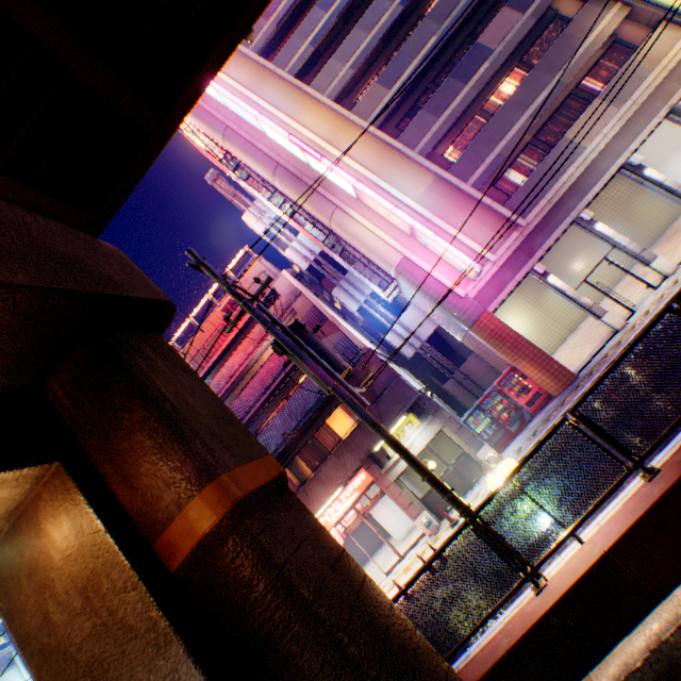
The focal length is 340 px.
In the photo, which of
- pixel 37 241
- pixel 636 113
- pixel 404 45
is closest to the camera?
pixel 37 241

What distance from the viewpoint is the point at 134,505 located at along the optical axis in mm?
3572

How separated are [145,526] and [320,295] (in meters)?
21.6

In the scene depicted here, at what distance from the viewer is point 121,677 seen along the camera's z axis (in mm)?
3023

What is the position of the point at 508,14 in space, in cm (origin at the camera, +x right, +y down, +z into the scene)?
(802, -1561, 1630)

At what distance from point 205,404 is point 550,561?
8.03 m

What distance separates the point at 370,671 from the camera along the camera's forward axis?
302 centimetres

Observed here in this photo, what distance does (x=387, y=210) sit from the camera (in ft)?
49.8

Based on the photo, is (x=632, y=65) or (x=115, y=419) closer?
(x=115, y=419)

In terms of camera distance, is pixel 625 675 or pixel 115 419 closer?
pixel 115 419

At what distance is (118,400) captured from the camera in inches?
151

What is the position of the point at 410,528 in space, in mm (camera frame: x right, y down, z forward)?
(3729, 10049, 18219)

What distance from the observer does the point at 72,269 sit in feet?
12.6

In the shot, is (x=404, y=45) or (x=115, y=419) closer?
(x=115, y=419)

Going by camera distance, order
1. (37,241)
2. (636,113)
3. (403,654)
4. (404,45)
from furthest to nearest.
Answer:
(404,45)
(636,113)
(37,241)
(403,654)

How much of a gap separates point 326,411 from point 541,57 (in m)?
21.0

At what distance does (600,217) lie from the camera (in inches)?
830

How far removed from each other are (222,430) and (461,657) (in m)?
7.91

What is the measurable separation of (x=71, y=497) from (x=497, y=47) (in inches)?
891

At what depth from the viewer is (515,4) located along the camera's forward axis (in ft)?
53.4

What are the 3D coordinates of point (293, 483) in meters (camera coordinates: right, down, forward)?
(-2.42, 7.33, 17.44)

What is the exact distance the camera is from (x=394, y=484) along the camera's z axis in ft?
50.5

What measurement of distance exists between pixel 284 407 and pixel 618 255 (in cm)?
2168
